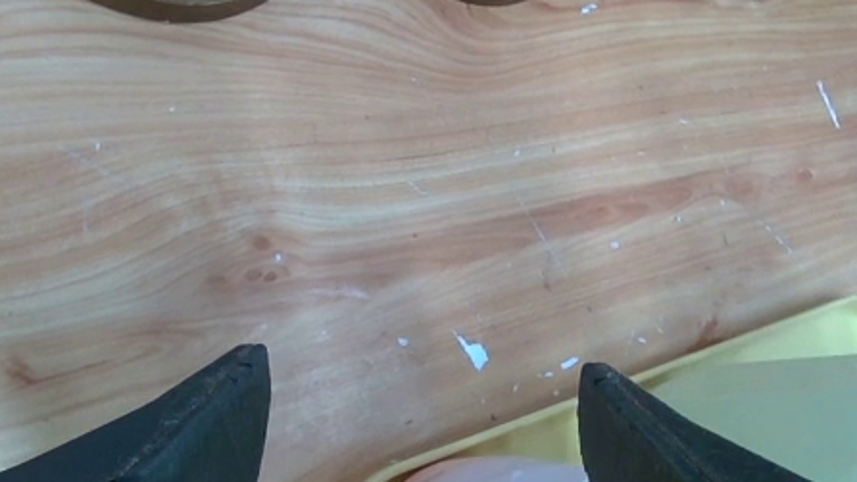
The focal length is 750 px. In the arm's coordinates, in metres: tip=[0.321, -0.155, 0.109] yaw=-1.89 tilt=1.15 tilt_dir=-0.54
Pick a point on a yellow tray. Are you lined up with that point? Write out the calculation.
Yellow tray: pixel (846, 327)
Going straight down, the gripper lands at: (286, 398)
Error right in the picture ≈ 0.271 m
Error up in the picture ≈ 0.047 m
Picture right, in the arm's axes = (cos(yaw), sin(yaw)) = (cos(-1.89), sin(-1.89)) = (-0.314, -0.949)
Picture up, in the arm's axes = (-sin(yaw), cos(yaw)) = (0.949, -0.314)
Move = error right · picture right + error up · picture up = 0.271 · (-0.314, -0.949) + 0.047 · (0.949, -0.314) = (-0.040, -0.272) m
Goal = tip + move = (0.321, -0.155) + (-0.040, -0.272) = (0.281, -0.427) m
Distance to move = √((-0.040)² + (-0.272)²) = 0.275 m
Lined up (within 0.02 m)? 0.275 ≥ 0.02, so no
